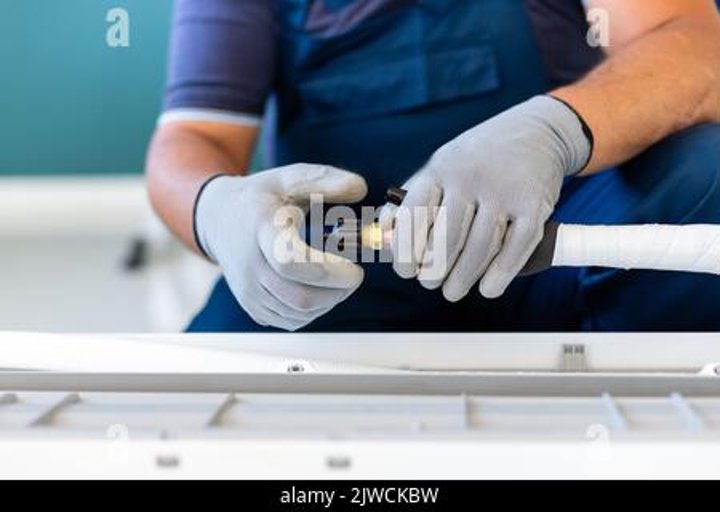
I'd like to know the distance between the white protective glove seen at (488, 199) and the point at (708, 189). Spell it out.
twenty centimetres

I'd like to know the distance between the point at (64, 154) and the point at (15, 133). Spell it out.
five centimetres

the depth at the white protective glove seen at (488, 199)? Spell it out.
one hundred twenty centimetres

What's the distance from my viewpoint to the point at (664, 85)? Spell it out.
one hundred twenty-eight centimetres

